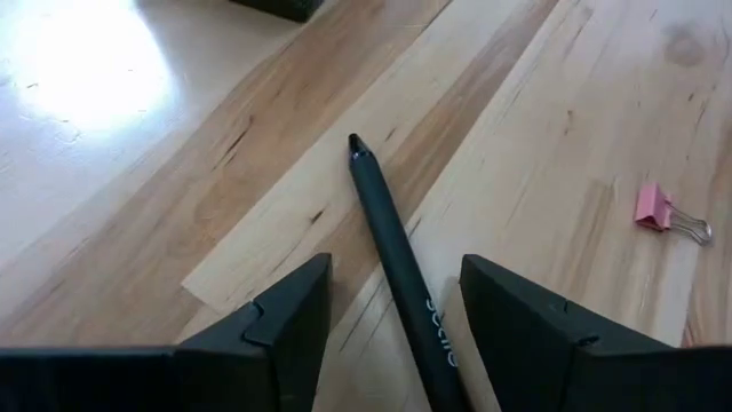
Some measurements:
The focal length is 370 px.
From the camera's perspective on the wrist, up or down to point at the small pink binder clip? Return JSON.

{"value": "up"}

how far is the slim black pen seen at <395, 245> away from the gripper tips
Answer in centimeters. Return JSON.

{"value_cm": 0.9}

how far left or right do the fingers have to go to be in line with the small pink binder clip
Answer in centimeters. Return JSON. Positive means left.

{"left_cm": -9.2}

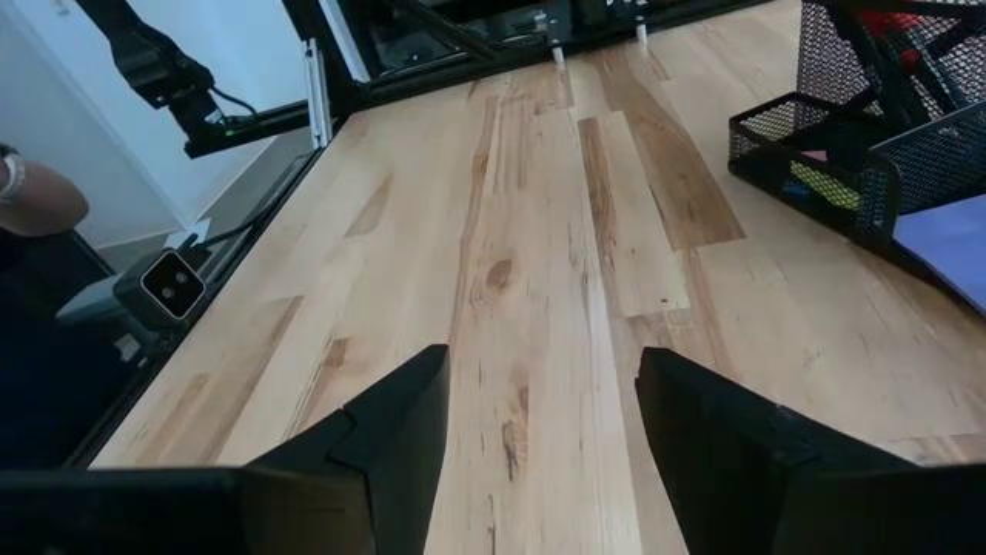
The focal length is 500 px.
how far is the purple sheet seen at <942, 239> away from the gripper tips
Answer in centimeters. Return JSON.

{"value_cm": 24.7}

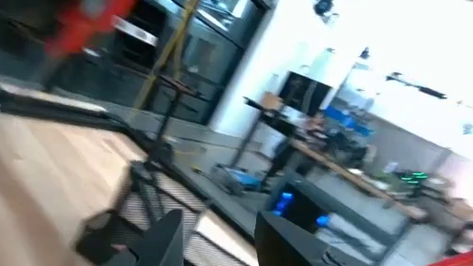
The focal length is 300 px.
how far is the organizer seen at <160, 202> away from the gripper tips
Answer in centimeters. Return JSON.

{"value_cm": 27.5}

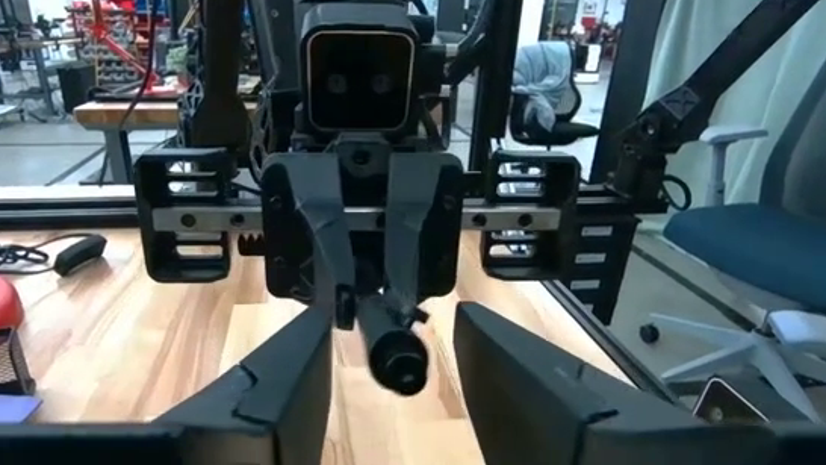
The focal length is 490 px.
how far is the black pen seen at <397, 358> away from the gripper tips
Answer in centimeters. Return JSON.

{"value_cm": 0.7}

